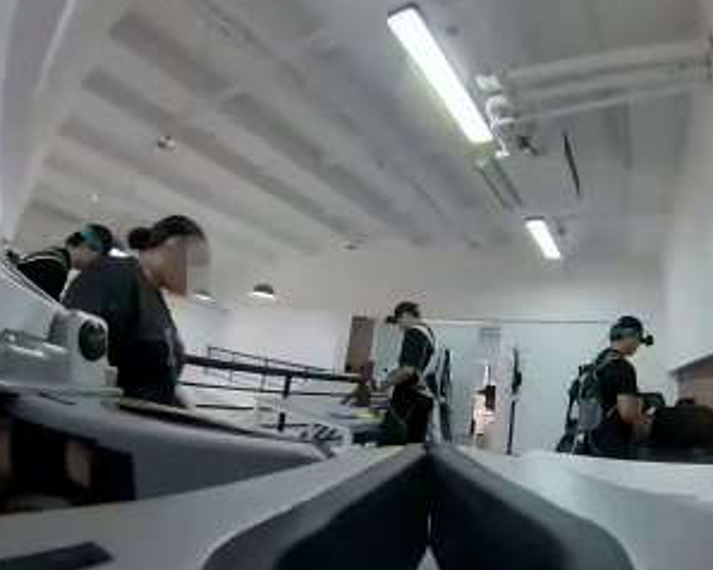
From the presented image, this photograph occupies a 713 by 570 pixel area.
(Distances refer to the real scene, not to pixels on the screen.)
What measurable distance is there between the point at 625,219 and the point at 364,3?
369.5 centimetres

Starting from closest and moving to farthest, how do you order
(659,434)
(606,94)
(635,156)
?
(659,434), (606,94), (635,156)

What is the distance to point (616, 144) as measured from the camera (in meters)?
2.466

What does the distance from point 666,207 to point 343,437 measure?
4132 mm

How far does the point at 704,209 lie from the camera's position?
5.820 ft

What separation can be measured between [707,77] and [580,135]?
1325mm

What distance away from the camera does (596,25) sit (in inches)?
63.37

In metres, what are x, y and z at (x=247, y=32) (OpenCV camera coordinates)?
(-0.982, -2.059, 2.610)

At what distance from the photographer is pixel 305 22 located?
95.20 inches

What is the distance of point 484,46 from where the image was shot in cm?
210.3

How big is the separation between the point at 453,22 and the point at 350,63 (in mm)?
1097

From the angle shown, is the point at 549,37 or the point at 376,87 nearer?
the point at 549,37

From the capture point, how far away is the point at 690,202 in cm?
215.0

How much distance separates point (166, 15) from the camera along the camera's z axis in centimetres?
255.0

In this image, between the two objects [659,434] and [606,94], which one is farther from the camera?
[606,94]

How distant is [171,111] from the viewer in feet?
12.516

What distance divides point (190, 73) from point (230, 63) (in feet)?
1.519

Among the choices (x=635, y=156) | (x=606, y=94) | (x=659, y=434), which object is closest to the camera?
(x=659, y=434)

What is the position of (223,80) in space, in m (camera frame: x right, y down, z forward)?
(-1.404, -2.020, 3.305)

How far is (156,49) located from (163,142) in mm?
1073

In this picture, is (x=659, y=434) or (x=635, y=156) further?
(x=635, y=156)

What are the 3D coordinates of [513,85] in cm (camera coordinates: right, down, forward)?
(92.8, -124.5, 187.8)

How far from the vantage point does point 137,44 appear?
111.16 inches
